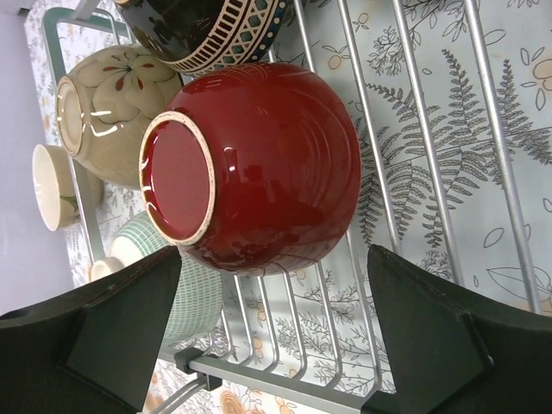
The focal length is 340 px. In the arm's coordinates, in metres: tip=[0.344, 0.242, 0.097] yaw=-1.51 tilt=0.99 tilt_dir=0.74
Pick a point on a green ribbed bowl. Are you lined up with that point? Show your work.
Green ribbed bowl: at (194, 316)
Where the gripper would land, going straight down: (273, 254)
Gap right in the picture ≈ -0.080 m
Gap up in the picture ≈ -0.061 m
Picture right, in the arm's axes = (cos(yaw), sin(yaw)) = (cos(-1.51), sin(-1.51)) = (0.061, -0.998)
Picture up, in the arm's axes = (-sin(yaw), cos(yaw)) = (0.998, 0.061)
Move = gap right × picture right + gap up × picture up = -0.080 × (0.061, -0.998) + (-0.061) × (0.998, 0.061) = (-0.066, 0.076) m
New position = tip + move = (0.344, 0.242) + (-0.066, 0.076) = (0.278, 0.318) m
Length of the move = √((-0.066)² + 0.076²) = 0.101 m
Lined up (within 0.02 m)? 0.101 ≥ 0.02, so no
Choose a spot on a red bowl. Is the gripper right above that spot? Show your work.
Red bowl: at (250, 157)
Where the gripper would land, going straight down: (273, 254)
Gap right in the picture ≈ 0.002 m
Gap up in the picture ≈ 0.042 m
Picture right, in the arm's axes = (cos(yaw), sin(yaw)) = (cos(-1.51), sin(-1.51)) = (0.061, -0.998)
Picture up, in the arm's axes = (-sin(yaw), cos(yaw)) = (0.998, 0.061)
Move = gap right × picture right + gap up × picture up = 0.002 × (0.061, -0.998) + 0.042 × (0.998, 0.061) = (0.042, 0.001) m
New position = tip + move = (0.344, 0.242) + (0.042, 0.001) = (0.386, 0.243) m
Length of the move = √(0.042² + 0.001²) = 0.042 m
Lined up (within 0.02 m)? 0.042 ≥ 0.02, so no
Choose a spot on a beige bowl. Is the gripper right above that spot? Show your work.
Beige bowl: at (54, 190)
Where the gripper would land, going straight down: (273, 254)
Gap right in the picture ≈ -0.392 m
Gap up in the picture ≈ -0.002 m
Picture right, in the arm's axes = (cos(yaw), sin(yaw)) = (cos(-1.51), sin(-1.51)) = (0.061, -0.998)
Picture up, in the arm's axes = (-sin(yaw), cos(yaw)) = (0.998, 0.061)
Move = gap right × picture right + gap up × picture up = -0.392 × (0.061, -0.998) + (-0.002) × (0.998, 0.061) = (-0.026, 0.391) m
New position = tip + move = (0.344, 0.242) + (-0.026, 0.391) = (0.318, 0.633) m
Length of the move = √((-0.026)² + 0.391²) = 0.392 m
Lined up (within 0.02 m)? 0.392 ≥ 0.02, so no
